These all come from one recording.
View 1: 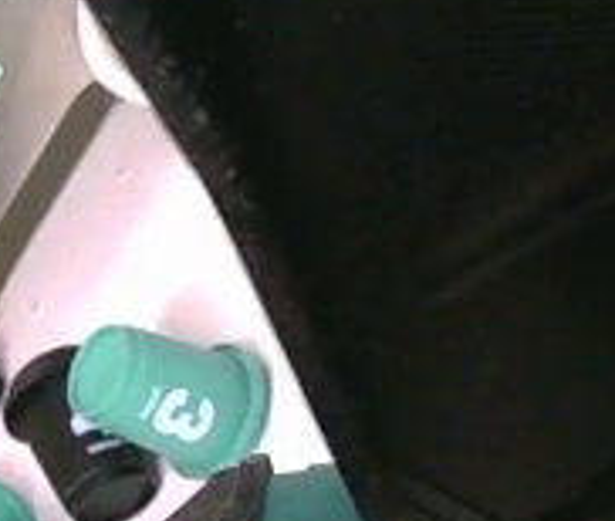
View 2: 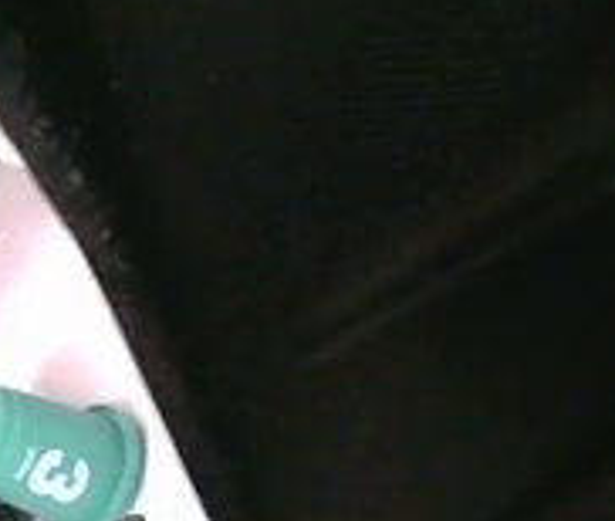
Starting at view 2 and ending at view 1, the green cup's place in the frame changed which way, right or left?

right

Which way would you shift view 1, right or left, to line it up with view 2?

left

